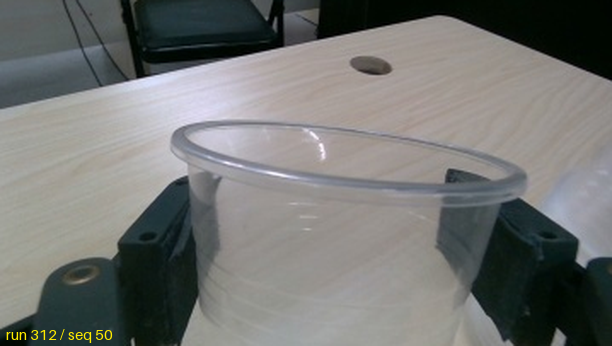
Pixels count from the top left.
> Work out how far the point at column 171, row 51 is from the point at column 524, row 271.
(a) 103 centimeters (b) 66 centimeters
(a) 103 centimeters
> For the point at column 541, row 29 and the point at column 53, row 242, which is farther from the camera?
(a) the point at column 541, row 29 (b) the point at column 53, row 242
(a) the point at column 541, row 29
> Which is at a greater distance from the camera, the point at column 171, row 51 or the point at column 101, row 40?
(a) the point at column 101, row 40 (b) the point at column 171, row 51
(a) the point at column 101, row 40
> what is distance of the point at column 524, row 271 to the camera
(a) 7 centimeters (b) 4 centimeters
(a) 7 centimeters
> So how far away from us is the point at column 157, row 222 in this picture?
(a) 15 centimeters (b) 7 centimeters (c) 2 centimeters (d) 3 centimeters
(b) 7 centimeters
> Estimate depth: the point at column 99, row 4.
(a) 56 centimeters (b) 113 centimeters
(b) 113 centimeters
